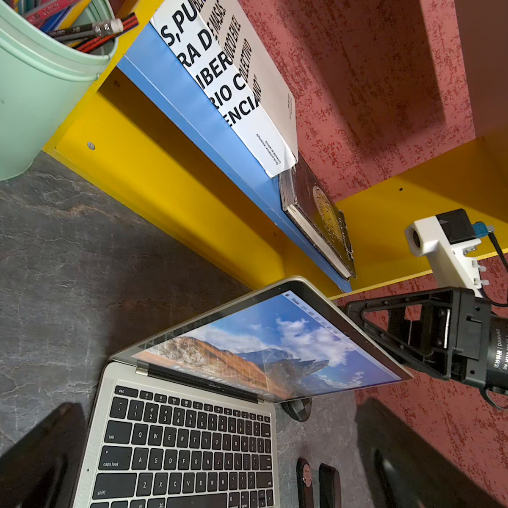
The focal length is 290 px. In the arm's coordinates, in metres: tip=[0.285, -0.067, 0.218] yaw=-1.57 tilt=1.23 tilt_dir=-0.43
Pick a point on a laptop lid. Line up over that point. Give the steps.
Laptop lid: pixel (277, 344)
Where the gripper would land: (2, 431)
Error right in the image ≈ 0.148 m
Error up in the image ≈ 0.063 m
Image right, in the arm's axes = (cos(yaw), sin(yaw)) = (cos(-1.57), sin(-1.57)) = (0.001, -1.000)
Image up, in the arm's axes = (-sin(yaw), cos(yaw)) = (1.000, 0.001)
Move = error right × image right + error up × image up = 0.148 × (0.001, -1.000) + 0.063 × (1.000, 0.001) = (0.063, -0.148) m
Goal = tip + move = (0.285, -0.067) + (0.063, -0.148) = (0.348, -0.215) m
Length of the move = √(0.063² + (-0.148)²) = 0.161 m
Lined up before the move (within 0.02 m)? 0.161 ≥ 0.02, so no
